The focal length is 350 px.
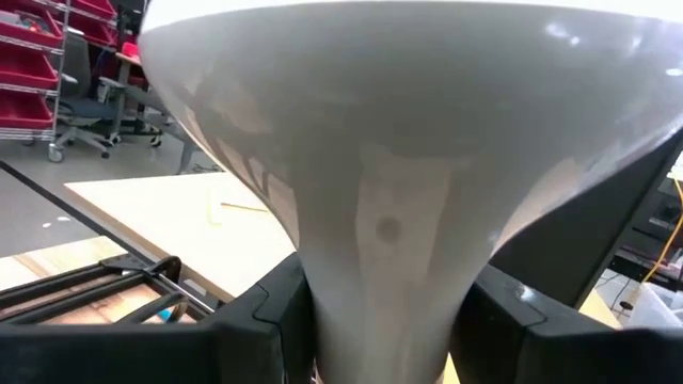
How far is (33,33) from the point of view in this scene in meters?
2.485

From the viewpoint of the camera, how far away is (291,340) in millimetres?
65

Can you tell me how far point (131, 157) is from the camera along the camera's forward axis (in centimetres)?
335.9

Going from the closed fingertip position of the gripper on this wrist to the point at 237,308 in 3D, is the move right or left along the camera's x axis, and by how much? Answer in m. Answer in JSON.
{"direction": "left", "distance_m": 0.030}

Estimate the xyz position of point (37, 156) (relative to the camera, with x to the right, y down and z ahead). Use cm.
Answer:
(-247.6, -30.1, 273.5)

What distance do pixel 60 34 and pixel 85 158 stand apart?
3.291 feet

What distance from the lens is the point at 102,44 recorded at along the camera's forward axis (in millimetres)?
3300

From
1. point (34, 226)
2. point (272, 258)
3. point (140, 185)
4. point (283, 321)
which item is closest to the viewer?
point (283, 321)

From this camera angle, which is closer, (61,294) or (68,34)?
(61,294)

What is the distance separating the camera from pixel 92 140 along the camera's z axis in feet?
10.257

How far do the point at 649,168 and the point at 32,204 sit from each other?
321.3cm

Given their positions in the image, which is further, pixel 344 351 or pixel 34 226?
pixel 34 226

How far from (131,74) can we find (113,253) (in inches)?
140.39

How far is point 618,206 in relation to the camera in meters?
1.225

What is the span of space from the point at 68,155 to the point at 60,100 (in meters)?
0.460

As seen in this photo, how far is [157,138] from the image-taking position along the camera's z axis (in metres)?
3.842

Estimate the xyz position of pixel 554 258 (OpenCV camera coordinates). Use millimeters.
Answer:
(734, 227, 1180)

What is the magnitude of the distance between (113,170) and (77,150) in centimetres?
48.4

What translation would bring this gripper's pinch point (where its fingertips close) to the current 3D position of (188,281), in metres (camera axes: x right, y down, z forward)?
(-0.332, 0.163, 0.596)

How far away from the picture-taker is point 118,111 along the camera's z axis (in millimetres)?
3349

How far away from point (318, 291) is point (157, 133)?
4462 mm

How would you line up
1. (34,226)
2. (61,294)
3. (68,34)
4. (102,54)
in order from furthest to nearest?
(102,54) → (68,34) → (34,226) → (61,294)

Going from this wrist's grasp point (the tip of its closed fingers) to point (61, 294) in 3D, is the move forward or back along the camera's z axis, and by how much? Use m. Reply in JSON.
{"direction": "forward", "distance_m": 0.429}

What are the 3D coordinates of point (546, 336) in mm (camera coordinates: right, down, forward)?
(32, 23, 53)

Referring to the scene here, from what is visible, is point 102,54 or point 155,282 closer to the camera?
point 155,282

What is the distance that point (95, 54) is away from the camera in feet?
10.748

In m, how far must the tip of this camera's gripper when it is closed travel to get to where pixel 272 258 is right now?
0.782
